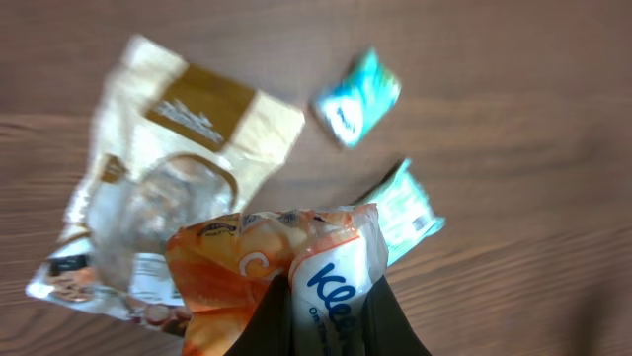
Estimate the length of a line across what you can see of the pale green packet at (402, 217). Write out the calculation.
True span ≈ 6.9 cm
Opposite edges: (382, 182), (417, 244)
Apparent span = √((417 − 382)² + (244 − 182)²) = 71 px
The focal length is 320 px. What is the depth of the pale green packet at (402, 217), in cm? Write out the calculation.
Depth = focal length × true span / apparent span = 320 × 6.9 / 71 = 31.1 cm
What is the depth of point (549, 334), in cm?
38.7
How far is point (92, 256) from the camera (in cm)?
27.0
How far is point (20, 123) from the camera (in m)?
0.254
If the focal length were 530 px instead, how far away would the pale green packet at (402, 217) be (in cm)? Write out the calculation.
Depth = focal length × true span / apparent span = 530 × 6.9 / 71 = 51.5 cm
